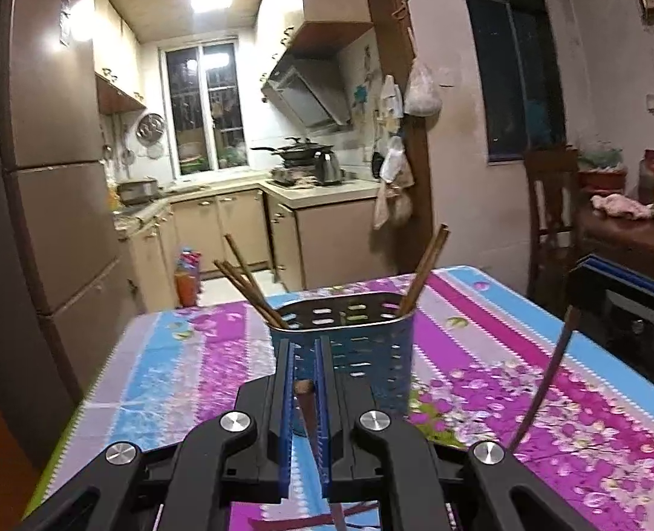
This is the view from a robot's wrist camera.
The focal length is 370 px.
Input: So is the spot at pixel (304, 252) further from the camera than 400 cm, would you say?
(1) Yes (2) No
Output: 2
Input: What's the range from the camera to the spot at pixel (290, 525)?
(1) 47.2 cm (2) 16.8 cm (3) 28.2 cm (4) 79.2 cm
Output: 3
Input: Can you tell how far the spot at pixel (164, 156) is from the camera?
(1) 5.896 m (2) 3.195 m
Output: 2
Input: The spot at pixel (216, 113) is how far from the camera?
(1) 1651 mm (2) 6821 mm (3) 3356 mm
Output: 3
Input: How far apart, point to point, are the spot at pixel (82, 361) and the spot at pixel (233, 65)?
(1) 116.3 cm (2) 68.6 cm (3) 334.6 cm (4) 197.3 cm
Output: 3
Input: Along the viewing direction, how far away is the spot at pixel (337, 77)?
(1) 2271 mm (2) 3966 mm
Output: 1
